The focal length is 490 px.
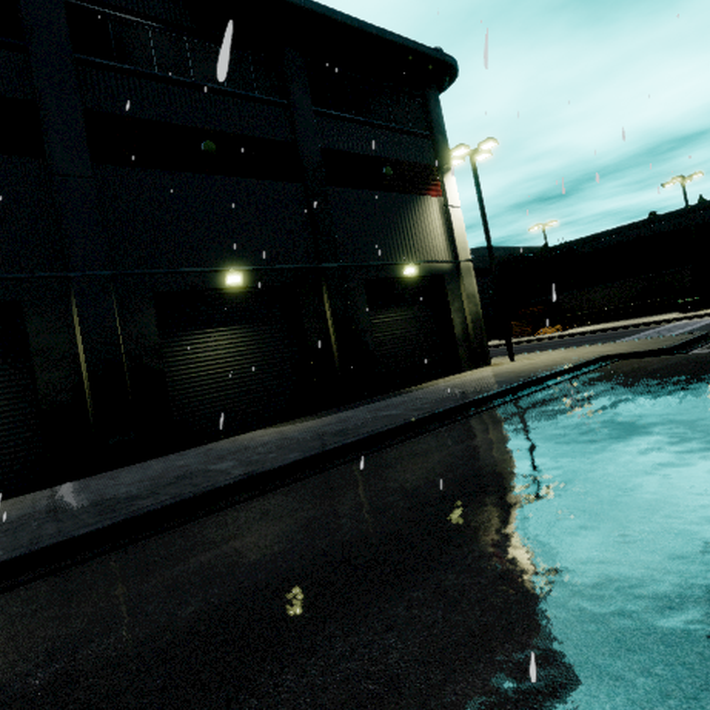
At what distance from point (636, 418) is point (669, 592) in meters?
6.07

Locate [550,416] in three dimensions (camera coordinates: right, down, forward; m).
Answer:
(4.00, 1.25, 10.51)

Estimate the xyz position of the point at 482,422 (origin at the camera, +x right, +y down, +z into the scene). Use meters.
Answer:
(2.77, 1.47, 11.11)

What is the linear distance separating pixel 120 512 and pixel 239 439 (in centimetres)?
571

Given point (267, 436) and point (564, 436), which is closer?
point (564, 436)

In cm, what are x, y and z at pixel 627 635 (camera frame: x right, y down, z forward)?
(171, 176, 330)

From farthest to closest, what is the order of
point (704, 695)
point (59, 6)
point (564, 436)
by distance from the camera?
1. point (59, 6)
2. point (564, 436)
3. point (704, 695)

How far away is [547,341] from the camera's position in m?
40.2

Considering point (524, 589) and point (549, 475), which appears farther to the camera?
point (549, 475)

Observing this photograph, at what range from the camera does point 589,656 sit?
3155 millimetres

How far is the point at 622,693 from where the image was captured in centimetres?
283

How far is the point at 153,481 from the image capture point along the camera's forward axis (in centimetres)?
955

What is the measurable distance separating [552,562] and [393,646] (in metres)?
1.65

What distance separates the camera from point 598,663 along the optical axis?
3.09 m

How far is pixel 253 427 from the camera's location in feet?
49.6

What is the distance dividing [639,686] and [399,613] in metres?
1.64

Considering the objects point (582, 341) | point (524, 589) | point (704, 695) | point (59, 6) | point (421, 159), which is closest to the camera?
point (704, 695)

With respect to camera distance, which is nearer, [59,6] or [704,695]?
[704,695]

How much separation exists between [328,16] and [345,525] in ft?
58.7

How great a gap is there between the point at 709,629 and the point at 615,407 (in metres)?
7.72

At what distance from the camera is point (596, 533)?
480 cm

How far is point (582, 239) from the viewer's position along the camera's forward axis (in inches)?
2596

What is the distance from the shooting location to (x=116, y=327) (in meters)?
12.2
